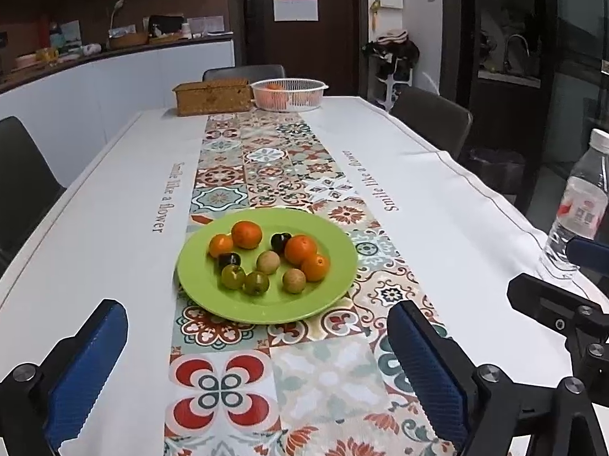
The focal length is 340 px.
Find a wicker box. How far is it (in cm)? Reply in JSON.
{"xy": [226, 94], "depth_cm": 108.1}
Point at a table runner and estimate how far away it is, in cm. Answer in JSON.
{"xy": [299, 437], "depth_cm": 22.8}
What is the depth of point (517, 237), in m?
0.43
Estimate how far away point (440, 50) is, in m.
1.69
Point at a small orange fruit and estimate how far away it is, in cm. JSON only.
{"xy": [247, 234], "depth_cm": 43.2}
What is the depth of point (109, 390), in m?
0.27
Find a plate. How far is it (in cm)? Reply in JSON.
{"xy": [271, 308], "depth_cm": 34.4}
